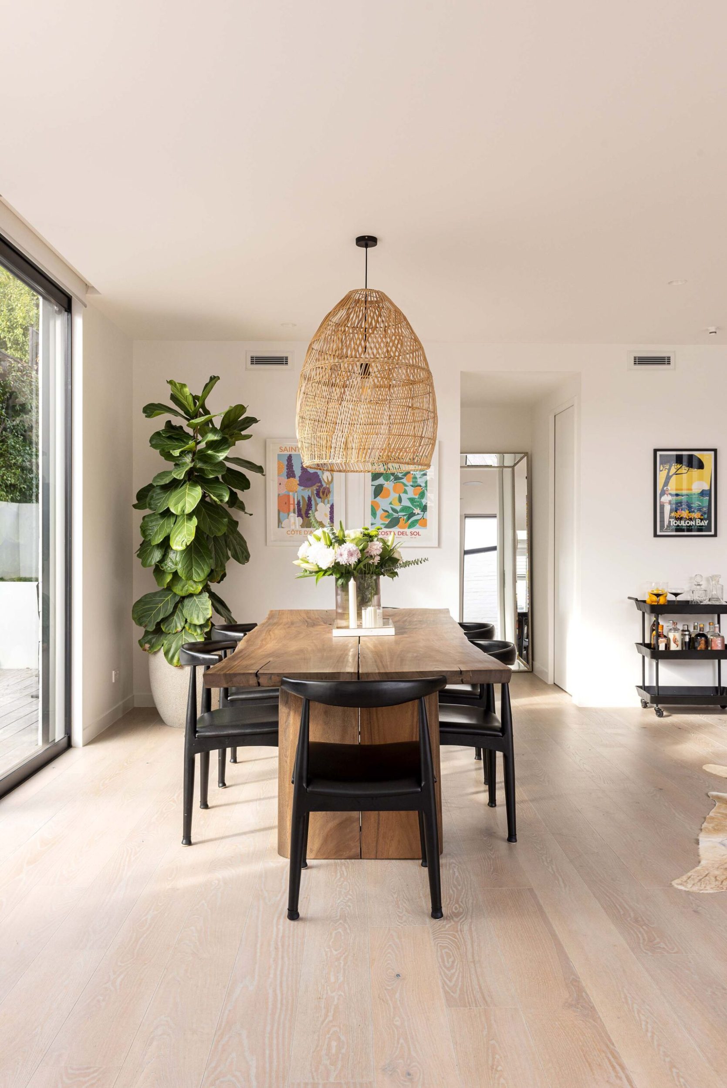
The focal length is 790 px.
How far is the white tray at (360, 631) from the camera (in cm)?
362.9
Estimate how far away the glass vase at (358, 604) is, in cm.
369.5
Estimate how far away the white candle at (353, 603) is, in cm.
368.8
